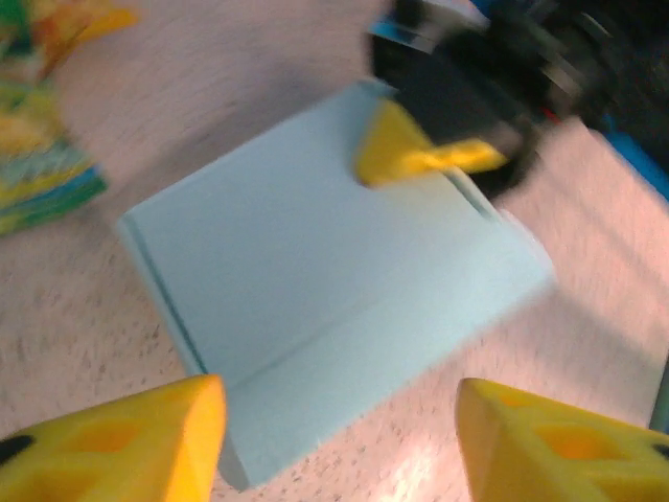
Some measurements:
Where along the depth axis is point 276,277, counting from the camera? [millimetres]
~179 millimetres.
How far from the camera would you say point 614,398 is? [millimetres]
~336 millimetres.
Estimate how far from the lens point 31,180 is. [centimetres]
~20.2 centimetres.
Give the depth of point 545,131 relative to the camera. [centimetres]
~18.5 centimetres.
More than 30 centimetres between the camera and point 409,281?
Nope.
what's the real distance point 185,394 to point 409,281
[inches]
~4.6 inches.
